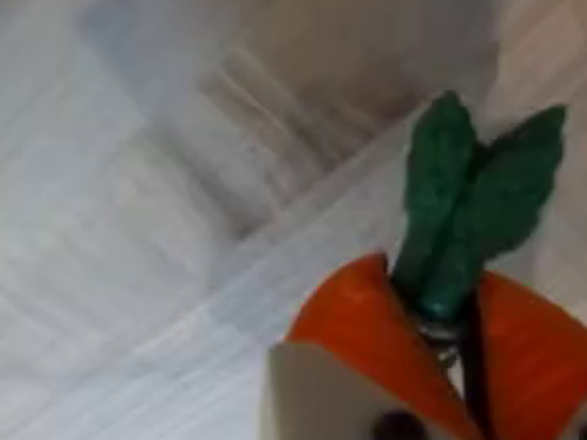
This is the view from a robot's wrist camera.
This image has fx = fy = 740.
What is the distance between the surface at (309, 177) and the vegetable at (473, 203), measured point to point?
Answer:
2.3 inches
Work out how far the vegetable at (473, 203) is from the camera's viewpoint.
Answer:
7.5 inches
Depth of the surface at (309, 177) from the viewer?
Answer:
9.1 inches
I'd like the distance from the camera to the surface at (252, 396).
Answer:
10.5 inches
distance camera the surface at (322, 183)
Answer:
9.1 inches
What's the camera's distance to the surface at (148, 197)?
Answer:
9.0 inches
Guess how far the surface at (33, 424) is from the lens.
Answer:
10.5 inches
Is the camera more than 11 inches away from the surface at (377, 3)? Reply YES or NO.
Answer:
NO
